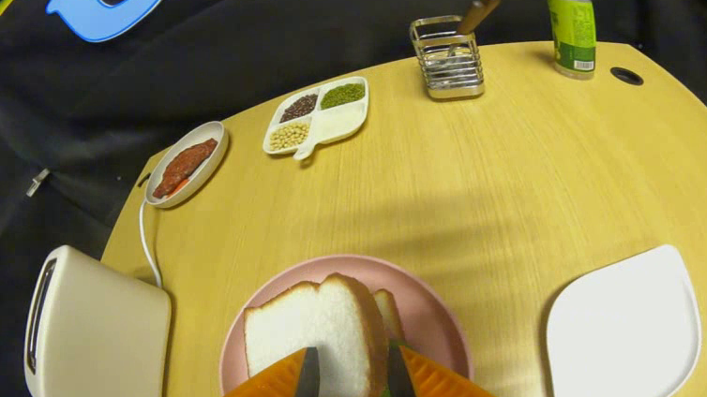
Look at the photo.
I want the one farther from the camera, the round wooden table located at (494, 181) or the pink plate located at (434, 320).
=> The round wooden table.
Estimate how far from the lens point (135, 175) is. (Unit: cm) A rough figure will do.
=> 80 centimeters.
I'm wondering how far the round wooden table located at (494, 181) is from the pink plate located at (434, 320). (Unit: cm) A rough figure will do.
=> 16 centimeters.
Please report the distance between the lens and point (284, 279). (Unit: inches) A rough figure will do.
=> 10 inches.
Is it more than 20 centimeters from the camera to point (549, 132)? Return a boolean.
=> True
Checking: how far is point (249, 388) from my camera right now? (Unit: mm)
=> 94 millimeters.
